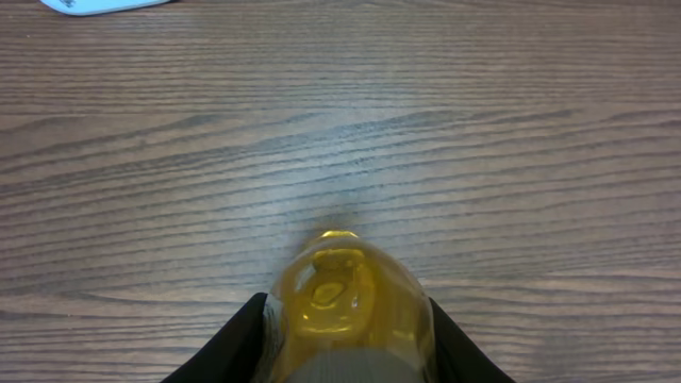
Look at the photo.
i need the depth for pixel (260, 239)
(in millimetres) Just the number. 238
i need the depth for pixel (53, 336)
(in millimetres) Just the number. 226
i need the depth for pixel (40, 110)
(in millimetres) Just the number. 236
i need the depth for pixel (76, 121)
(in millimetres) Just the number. 236
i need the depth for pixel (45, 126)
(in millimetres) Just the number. 235
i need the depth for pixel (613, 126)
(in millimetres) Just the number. 258
